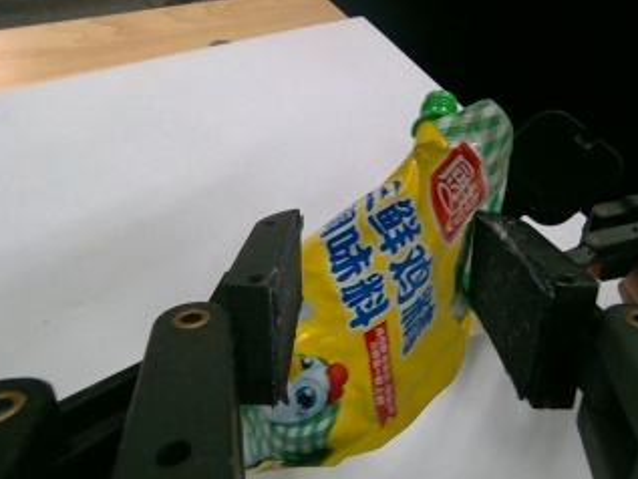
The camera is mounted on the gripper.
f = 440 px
> What's the camera depth reading for the spot at pixel [103, 200] (millimetres)?
~295 millimeters
> What's the camera depth reading for the pouch located at [391, 290] (millimetres)?
~175 millimeters
> What's the camera depth reading for the spot at pixel [423, 381] (millimetres)?
~176 millimeters
> What's the camera depth reading for the spot at pixel [435, 254] (millimetres)?
~164 millimeters
> What's the camera depth reading for the spot at pixel [45, 101] (millimetres)?
~320 millimeters
> What's the camera depth reading for the spot at pixel [522, 290] (millimetres)?
~81 millimeters
> Estimate how far the pouch located at [391, 290] lies from the spot at pixel [103, 200] in the physical scene. I need it in millimetres.
~213 millimeters
